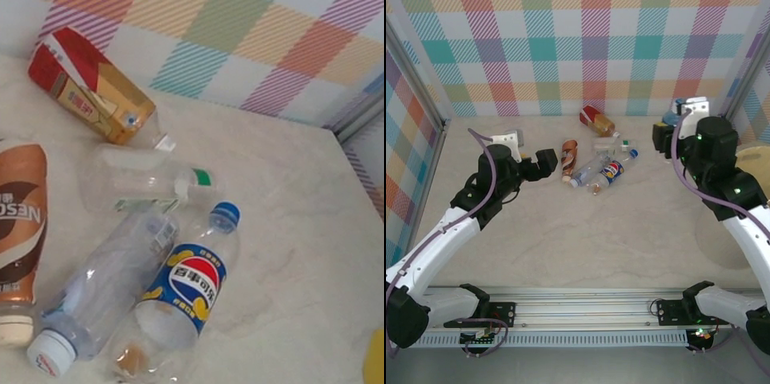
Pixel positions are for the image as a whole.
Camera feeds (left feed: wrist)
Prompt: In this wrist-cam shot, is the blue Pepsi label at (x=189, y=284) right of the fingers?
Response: yes

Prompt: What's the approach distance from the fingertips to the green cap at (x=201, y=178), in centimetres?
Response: 38.5 centimetres in the pointing direction.

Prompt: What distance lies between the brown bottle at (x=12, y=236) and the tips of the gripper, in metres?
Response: 0.275 metres, roughly.

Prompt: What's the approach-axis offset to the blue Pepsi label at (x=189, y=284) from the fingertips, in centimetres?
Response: 24.7 centimetres ahead.

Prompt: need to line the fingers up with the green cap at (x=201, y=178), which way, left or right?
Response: Right, no doubt.

